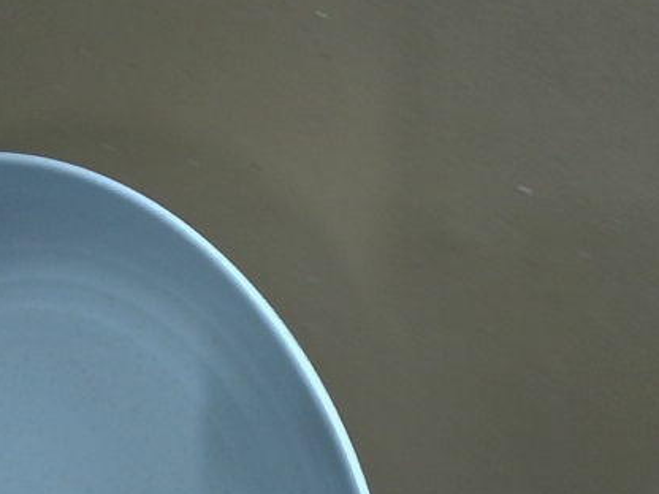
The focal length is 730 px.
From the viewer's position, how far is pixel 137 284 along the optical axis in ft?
0.666

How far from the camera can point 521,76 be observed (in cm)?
19.7

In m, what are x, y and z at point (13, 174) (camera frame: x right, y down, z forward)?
(-0.090, -0.021, 0.209)

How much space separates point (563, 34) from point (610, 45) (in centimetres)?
1.2

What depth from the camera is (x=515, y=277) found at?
19.2 cm

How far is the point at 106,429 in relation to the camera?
0.677ft

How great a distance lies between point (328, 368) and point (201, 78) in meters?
0.094

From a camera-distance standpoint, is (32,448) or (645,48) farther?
(32,448)

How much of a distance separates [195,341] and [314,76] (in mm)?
82

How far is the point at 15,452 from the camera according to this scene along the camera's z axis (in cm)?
21.6

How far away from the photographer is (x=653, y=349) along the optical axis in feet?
0.600

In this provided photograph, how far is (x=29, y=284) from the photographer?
0.699ft

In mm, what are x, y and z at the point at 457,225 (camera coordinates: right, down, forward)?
(34, -6, 197)

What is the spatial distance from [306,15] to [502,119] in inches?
2.54

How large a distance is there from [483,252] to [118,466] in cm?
11.8

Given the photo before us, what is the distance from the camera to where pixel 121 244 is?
0.202m

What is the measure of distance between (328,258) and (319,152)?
3.0 cm

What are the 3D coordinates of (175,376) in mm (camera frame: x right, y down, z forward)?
(-42, 36, 201)

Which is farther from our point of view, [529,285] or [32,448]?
[32,448]

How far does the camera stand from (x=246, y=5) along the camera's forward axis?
0.714 ft
